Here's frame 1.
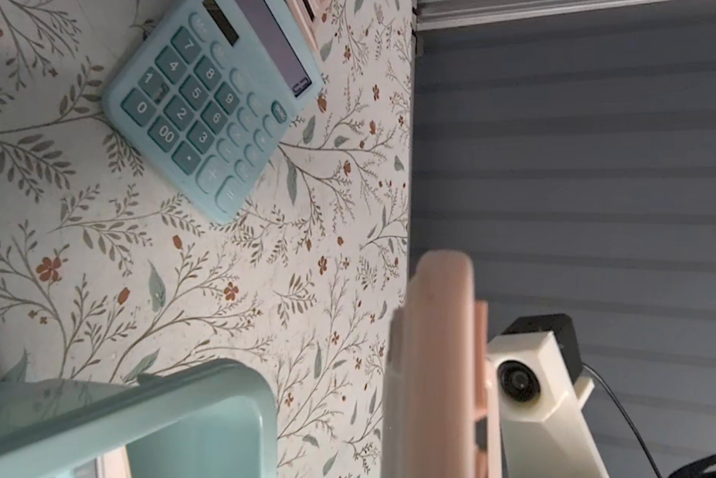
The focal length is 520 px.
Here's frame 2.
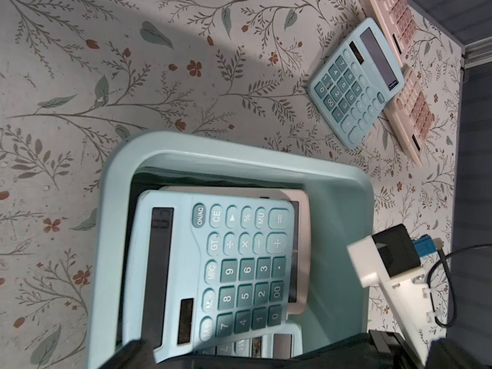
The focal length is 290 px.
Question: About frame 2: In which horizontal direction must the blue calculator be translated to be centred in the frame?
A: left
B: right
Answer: A

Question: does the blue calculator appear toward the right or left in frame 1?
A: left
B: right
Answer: A

